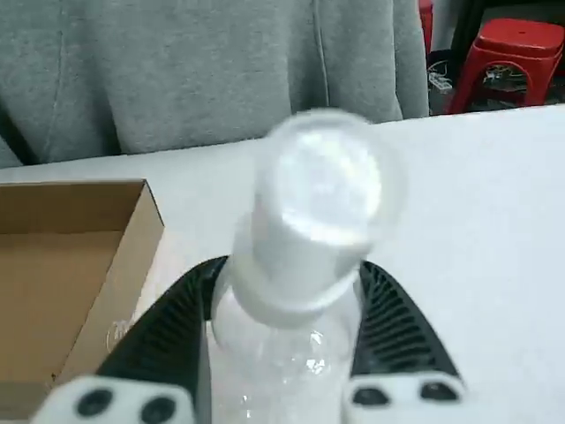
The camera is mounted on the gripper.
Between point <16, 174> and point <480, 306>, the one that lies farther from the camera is point <16, 174>.
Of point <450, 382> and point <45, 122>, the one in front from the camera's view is point <450, 382>.
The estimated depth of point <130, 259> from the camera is 11.2 in.
